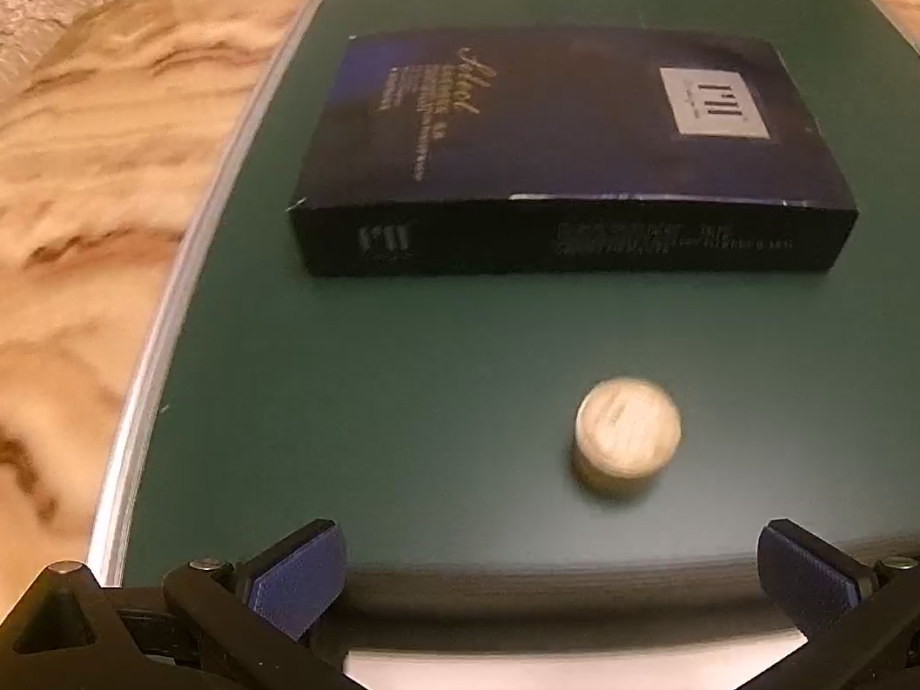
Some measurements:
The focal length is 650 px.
[request] If this photo were placed immediately to the right of another photo, would the pale lid be closer to the join than to this photo's outer edge?
1) no
2) yes
[reply] 1)
[request] Which would take more wrapping paper to cover completely, the pale lid or the dark blue book-shaped box at column 579, row 157?
1) the dark blue book-shaped box
2) the pale lid
[reply] 1)
[request] When grasped by the same hand, would the pale lid stick out further from the fingers than the dark blue book-shaped box at column 579, row 157?
1) no
2) yes
[reply] 1)
[request] If the camera pans left, will the pale lid drift toward the middle of the frame?
1) no
2) yes
[reply] 1)
